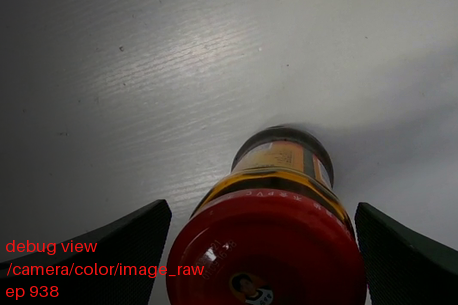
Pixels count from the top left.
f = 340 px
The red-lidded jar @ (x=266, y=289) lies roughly 5.1 cm from the fingertips.
